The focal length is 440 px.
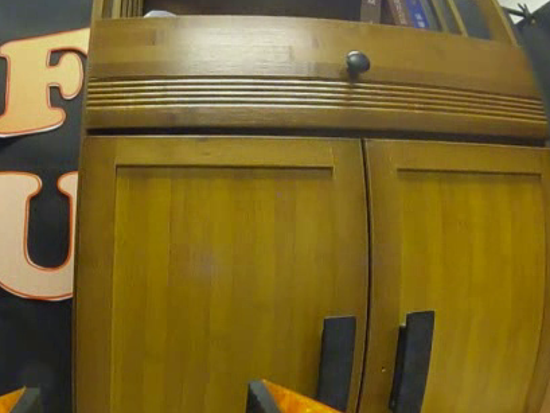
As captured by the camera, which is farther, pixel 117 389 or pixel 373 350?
pixel 373 350

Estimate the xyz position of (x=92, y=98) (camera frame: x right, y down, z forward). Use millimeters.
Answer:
(-177, -124, 387)

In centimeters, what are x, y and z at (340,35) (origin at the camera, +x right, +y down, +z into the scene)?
(8.7, -21.7, 45.8)

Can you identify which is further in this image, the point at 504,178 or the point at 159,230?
the point at 504,178

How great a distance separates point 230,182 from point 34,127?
27.06 inches

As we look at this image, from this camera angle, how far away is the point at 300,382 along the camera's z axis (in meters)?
0.382

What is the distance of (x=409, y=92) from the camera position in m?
0.455

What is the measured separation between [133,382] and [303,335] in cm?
16.4

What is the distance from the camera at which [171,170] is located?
38.7 centimetres

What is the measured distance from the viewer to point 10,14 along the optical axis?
89.5cm

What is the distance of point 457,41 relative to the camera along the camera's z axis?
19.19 inches

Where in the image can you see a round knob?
[358, 62]

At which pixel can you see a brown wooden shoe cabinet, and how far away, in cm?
[313, 244], 40.4 cm

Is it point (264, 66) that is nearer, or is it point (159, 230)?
point (159, 230)

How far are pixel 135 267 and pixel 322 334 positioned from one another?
0.181 meters

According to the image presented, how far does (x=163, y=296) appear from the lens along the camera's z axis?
1.206ft

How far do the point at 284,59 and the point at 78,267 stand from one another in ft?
1.038

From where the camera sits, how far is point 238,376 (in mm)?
372

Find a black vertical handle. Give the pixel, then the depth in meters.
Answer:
(336, 362), 0.360 meters

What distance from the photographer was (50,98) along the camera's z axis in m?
0.860
